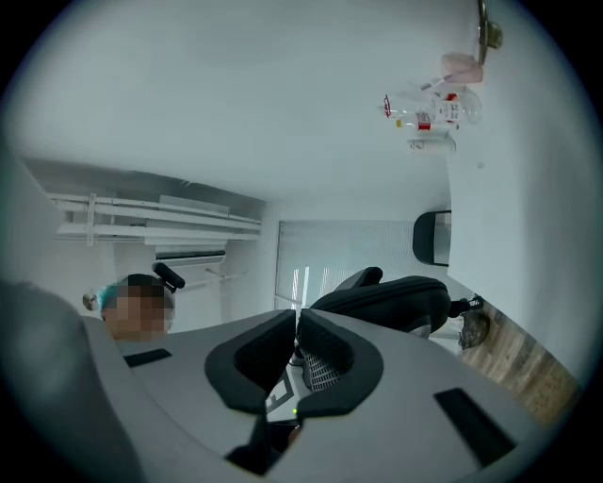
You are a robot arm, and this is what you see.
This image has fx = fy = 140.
how much deeper in the frame is the spot at (211,229) than the spot at (344,141)
1.02 m

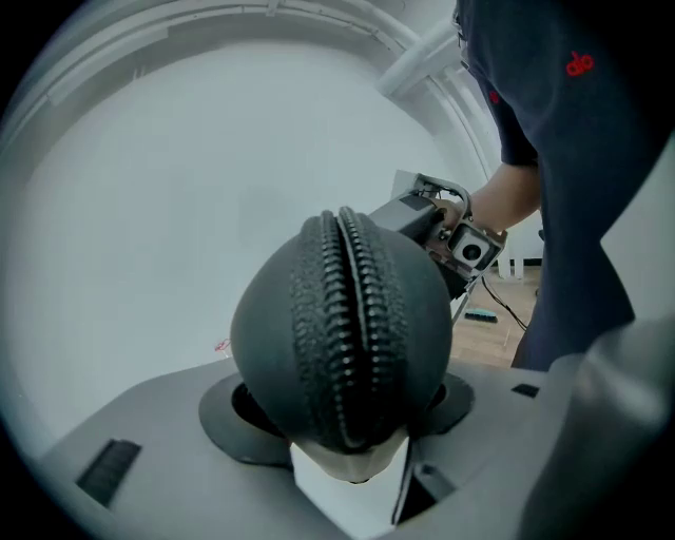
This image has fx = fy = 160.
how much deeper in the frame is the spot at (399,126) than the spot at (259,182)
0.40 m

